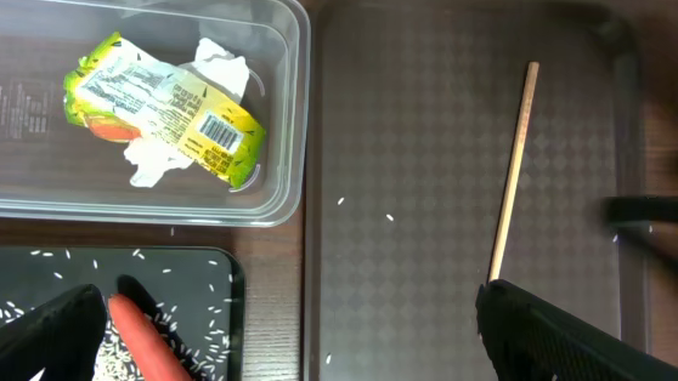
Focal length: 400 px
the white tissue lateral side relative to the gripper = left
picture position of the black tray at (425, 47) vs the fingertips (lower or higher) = higher
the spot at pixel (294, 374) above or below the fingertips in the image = below
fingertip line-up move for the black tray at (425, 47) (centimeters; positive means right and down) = [11.5, -1.2]
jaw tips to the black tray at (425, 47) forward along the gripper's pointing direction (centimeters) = 27.7
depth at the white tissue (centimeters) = 28.8
